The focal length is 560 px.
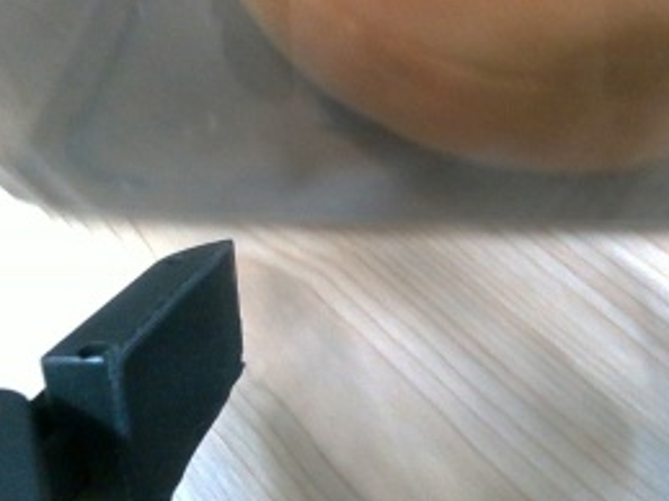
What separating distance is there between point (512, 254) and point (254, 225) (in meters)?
0.061

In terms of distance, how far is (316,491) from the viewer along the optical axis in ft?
0.344

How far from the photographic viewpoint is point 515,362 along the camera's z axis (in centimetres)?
11.3

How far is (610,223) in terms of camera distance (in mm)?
128

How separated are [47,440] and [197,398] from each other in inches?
0.81

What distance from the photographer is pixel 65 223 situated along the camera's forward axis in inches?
5.64

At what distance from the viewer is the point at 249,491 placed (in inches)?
4.17

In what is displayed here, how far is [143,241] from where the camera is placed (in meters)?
0.138

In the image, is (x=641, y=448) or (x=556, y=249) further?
(x=556, y=249)

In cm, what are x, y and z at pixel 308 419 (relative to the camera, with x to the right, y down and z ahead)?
(-0.5, 3.3, 11.2)

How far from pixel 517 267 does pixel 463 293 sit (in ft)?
0.048

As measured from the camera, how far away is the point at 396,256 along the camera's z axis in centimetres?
13.0

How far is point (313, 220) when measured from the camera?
137 mm

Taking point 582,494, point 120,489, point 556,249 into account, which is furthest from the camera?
point 556,249

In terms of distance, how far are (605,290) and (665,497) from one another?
4.3cm

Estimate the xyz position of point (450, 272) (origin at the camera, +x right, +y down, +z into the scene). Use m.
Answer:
(0.027, 0.005, 0.126)

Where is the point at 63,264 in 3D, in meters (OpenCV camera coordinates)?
(-0.061, 0.003, 0.137)

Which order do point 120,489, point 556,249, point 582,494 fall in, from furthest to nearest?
point 556,249, point 582,494, point 120,489

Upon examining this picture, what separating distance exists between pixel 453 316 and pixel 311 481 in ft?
0.144

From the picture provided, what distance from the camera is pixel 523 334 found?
116 mm

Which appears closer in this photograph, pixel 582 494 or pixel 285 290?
pixel 582 494

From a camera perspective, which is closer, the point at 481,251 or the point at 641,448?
the point at 641,448

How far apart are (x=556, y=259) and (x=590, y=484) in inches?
1.93
